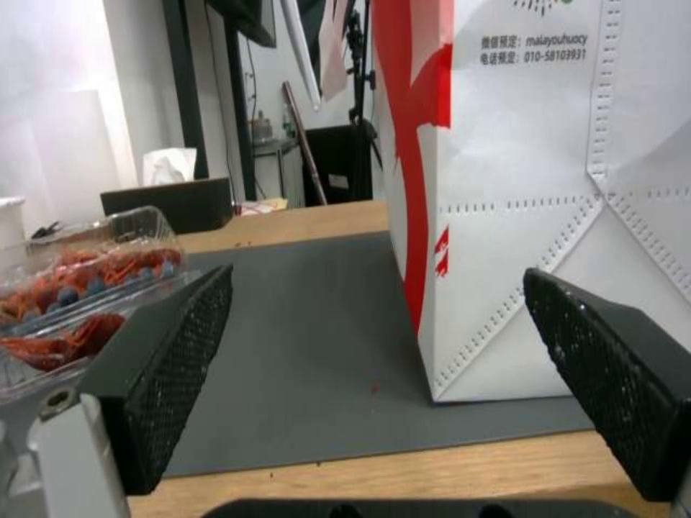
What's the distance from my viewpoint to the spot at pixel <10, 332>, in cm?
around 33.8 cm
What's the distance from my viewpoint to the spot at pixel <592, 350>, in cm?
around 8.8 cm
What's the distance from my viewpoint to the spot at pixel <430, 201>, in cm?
around 20.6 cm
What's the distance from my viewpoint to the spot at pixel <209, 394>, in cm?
around 27.1 cm
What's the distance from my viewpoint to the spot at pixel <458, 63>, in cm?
around 17.8 cm
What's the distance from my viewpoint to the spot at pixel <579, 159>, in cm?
around 18.2 cm
